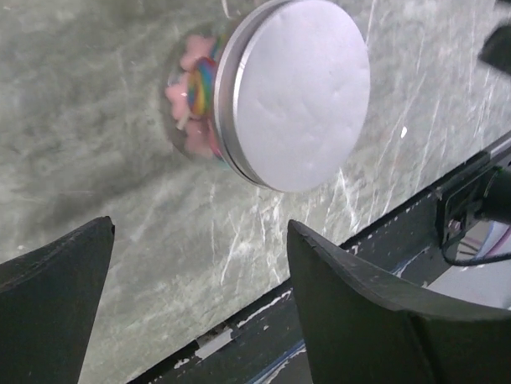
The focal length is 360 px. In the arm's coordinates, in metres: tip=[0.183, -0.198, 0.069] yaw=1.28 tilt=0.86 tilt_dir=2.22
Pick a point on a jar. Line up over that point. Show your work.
Jar: pixel (267, 90)
Going straight down, the gripper lands at: (139, 194)
Error right in the image ≈ 0.024 m
Error up in the image ≈ 0.055 m
Image right, in the arm's axes = (cos(yaw), sin(yaw)) = (cos(1.28), sin(1.28)) = (0.287, 0.958)
Image up, in the arm's axes = (-sin(yaw), cos(yaw)) = (-0.958, 0.287)
Move = error right × image right + error up × image up = 0.024 × (0.287, 0.958) + 0.055 × (-0.958, 0.287) = (-0.046, 0.039) m
Goal = tip + move = (0.183, -0.198) + (-0.046, 0.039) = (0.137, -0.159) m
Length of the move = √((-0.046)² + 0.039²) = 0.060 m
Lined up already (within 0.02 m)? 0.060 ≥ 0.02, so no
